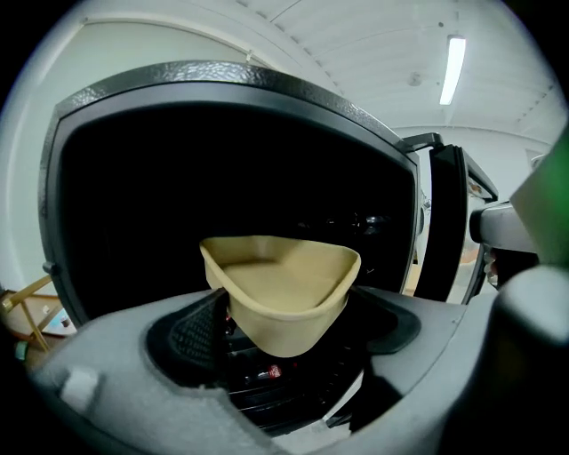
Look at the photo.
Q1. I'm trying to tell which is farther from the camera, the spot at pixel 374,119 or the spot at pixel 296,110. Reply in plain English.
A1. Farther: the spot at pixel 374,119

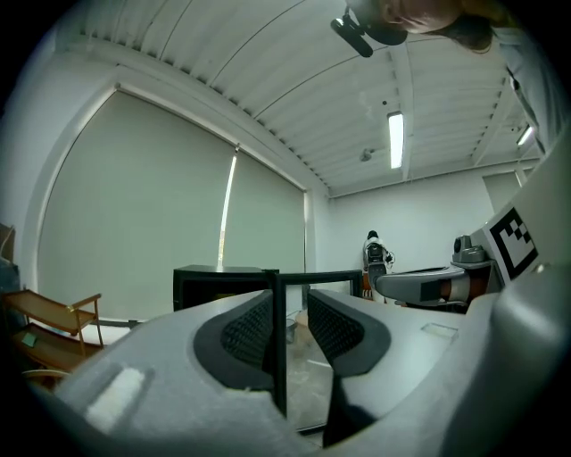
Q2. I'm trying to tell which is farther from the camera, the spot at pixel 252,146 or the spot at pixel 351,243. Reply in plain English.
A2. Farther: the spot at pixel 351,243

